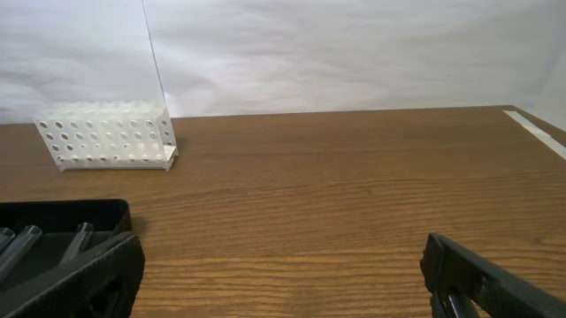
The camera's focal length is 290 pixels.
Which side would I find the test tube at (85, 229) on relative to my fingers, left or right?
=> left
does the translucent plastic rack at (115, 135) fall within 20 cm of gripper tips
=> no
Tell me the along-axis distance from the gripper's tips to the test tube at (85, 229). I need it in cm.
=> 14.7 cm
